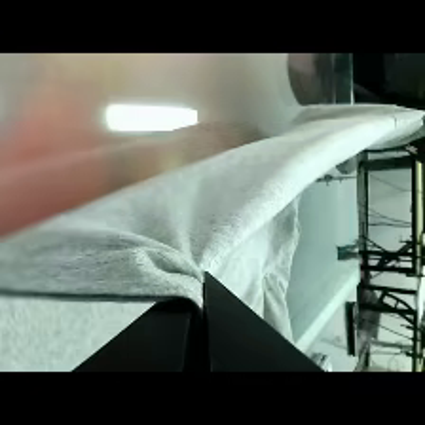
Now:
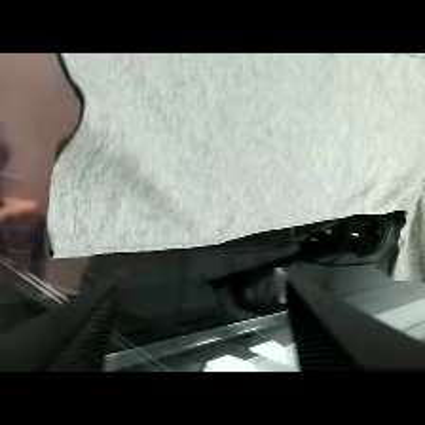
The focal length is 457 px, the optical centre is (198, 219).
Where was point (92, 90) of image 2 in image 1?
out of view
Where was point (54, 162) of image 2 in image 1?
out of view
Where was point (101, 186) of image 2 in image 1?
out of view
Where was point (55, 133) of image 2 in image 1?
out of view
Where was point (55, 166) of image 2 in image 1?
out of view
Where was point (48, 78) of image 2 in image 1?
out of view
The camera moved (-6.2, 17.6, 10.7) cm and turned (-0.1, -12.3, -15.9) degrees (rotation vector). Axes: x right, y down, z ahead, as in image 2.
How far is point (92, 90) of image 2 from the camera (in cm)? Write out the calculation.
Match in image 1: out of view, so can't triangulate
Estimated depth: about 22.1 cm
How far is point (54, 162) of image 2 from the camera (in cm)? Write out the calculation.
Match in image 1: out of view, so can't triangulate
Estimated depth: about 22.1 cm
